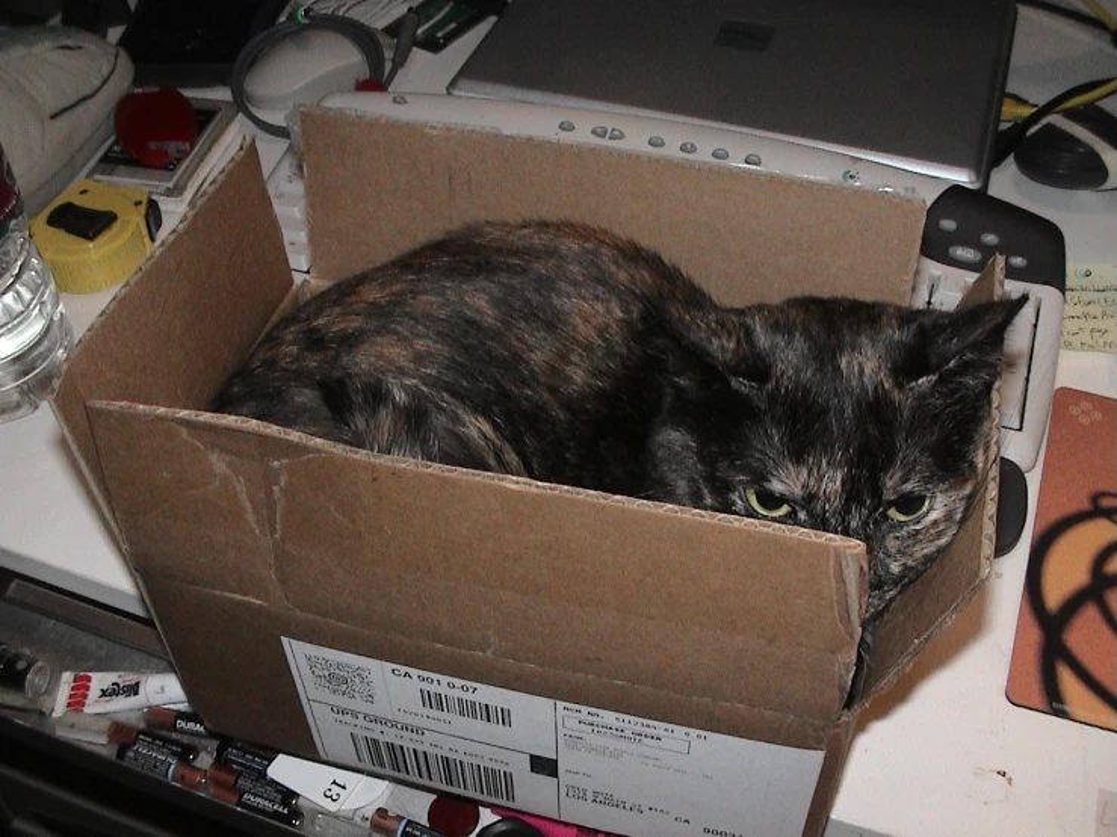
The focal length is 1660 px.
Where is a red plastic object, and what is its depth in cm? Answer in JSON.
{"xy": [156, 126], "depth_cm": 101.4}
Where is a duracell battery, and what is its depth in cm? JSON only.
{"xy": [256, 804], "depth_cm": 85.4}
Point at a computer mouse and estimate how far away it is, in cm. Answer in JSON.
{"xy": [304, 70], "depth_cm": 106.8}
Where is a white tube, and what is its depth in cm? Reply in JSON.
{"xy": [115, 691], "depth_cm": 89.6}
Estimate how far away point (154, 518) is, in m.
0.704
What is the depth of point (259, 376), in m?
0.834
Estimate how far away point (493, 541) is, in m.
0.671
